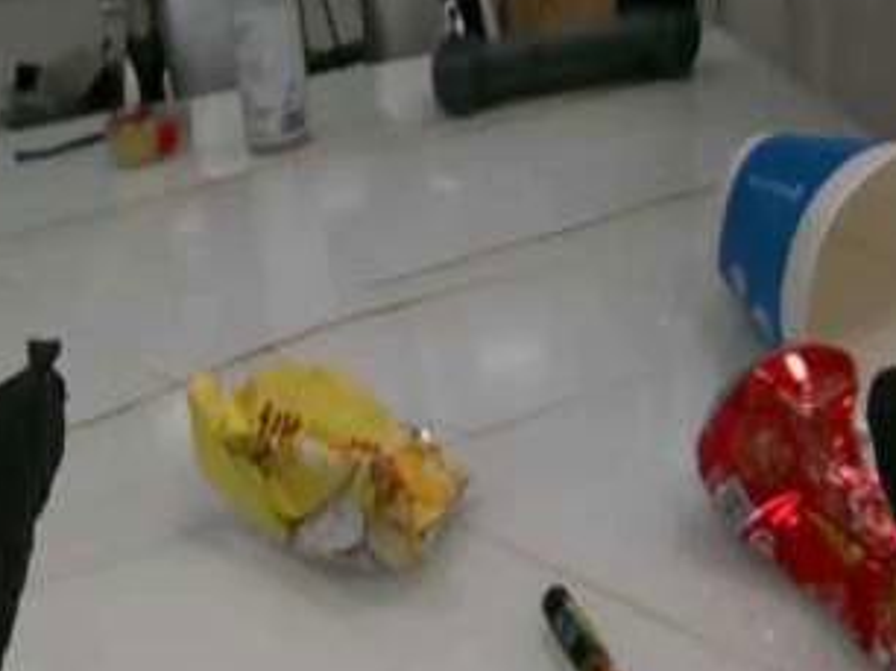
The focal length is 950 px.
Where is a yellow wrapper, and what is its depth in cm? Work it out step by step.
Location: (300, 446)
Edges: (194, 379), (431, 536)
Size in pixels = √((431 − 194)² + (536 − 379)²) = 284 px
Real size ≈ 10.1 cm
Distance = focal length × real size / size in pixels = 950 × 10.1 / 284 = 33.8 cm
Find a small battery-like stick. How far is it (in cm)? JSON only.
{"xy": [587, 651], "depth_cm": 27.3}
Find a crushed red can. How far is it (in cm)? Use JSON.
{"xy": [789, 473], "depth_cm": 29.3}
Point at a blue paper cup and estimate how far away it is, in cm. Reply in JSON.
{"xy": [885, 253], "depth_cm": 33.4}
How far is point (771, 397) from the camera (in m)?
0.290
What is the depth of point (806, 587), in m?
0.285
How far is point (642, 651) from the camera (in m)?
0.283
